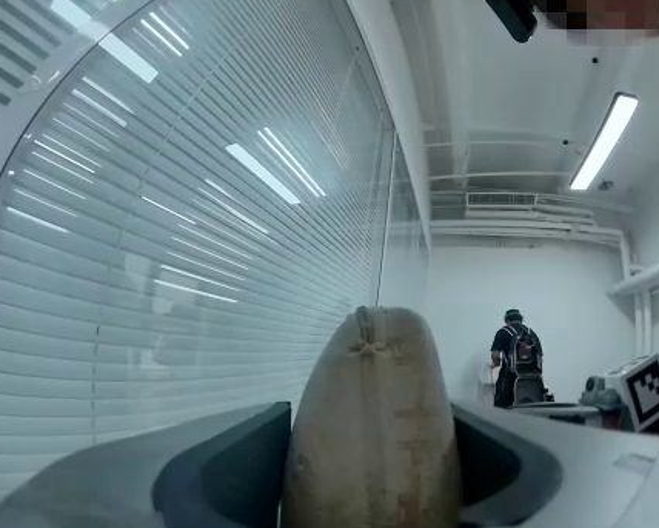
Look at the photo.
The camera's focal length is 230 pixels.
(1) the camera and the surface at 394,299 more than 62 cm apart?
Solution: yes
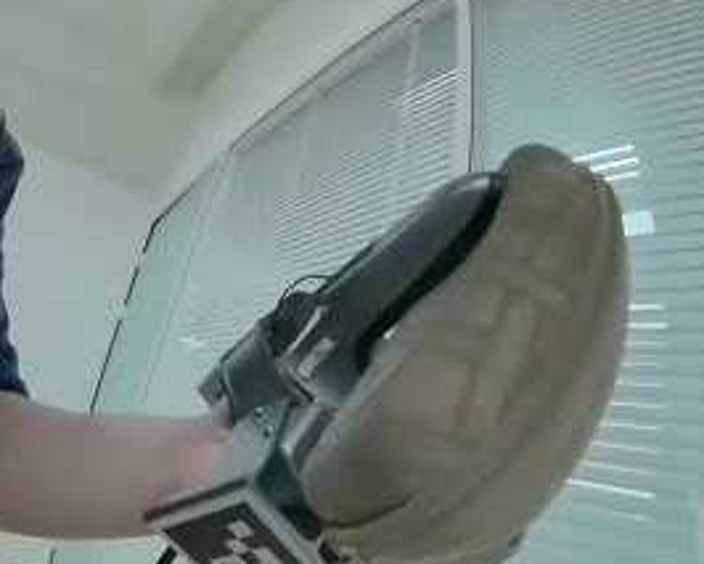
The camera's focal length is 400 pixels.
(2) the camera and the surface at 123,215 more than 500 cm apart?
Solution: no
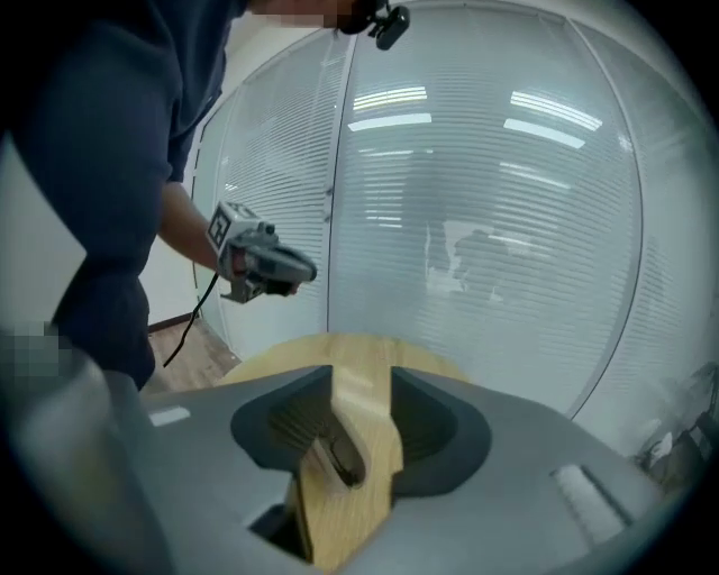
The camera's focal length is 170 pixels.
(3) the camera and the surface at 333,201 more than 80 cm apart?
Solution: no
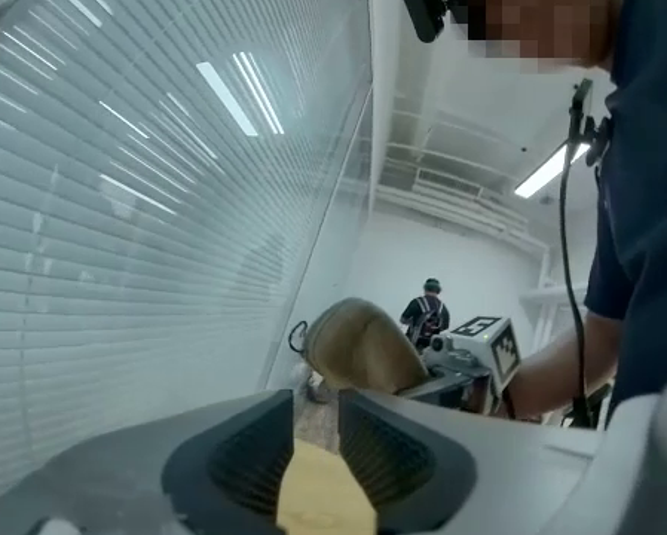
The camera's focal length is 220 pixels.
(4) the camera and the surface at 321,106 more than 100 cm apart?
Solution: no
